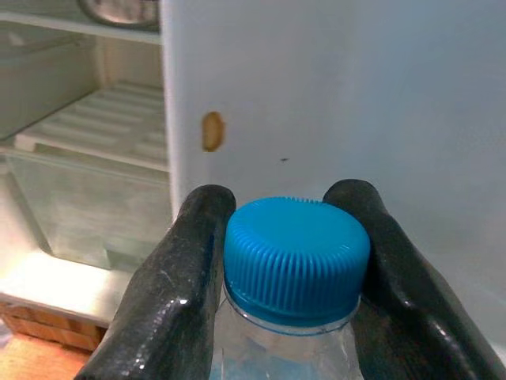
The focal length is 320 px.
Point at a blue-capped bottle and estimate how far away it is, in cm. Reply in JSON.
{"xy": [296, 259], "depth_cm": 5.8}
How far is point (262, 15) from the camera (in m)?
0.094
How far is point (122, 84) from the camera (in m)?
0.617
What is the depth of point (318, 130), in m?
0.134
